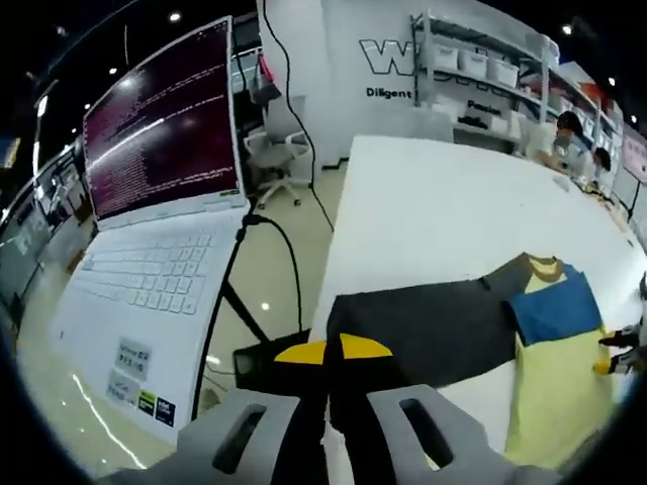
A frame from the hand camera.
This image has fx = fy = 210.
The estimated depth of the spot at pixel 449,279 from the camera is 11 inches.
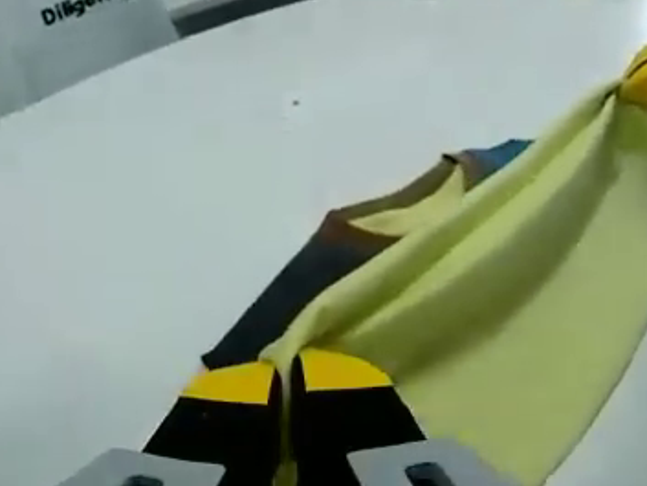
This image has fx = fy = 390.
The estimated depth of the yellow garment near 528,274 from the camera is 7 inches.
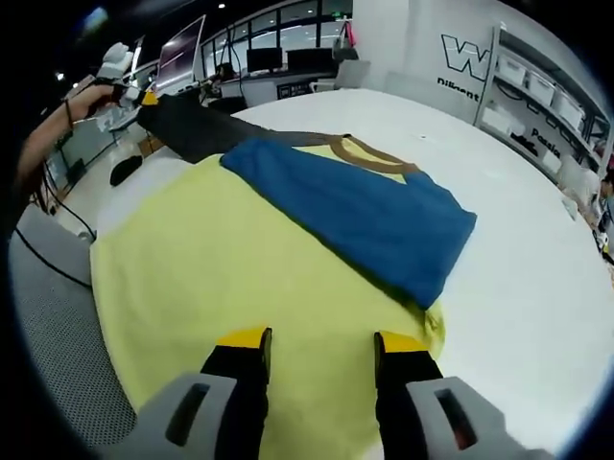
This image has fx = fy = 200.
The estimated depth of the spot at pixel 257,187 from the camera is 8 inches.
